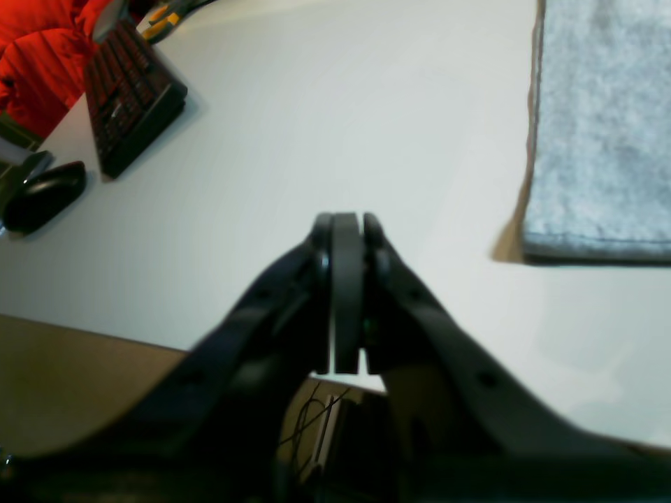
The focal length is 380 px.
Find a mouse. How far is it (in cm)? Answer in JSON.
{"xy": [44, 195], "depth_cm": 40.8}
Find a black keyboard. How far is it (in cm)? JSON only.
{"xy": [130, 98], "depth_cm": 41.5}
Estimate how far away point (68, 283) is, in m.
0.321
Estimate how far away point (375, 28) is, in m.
0.307
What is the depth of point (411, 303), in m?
0.083
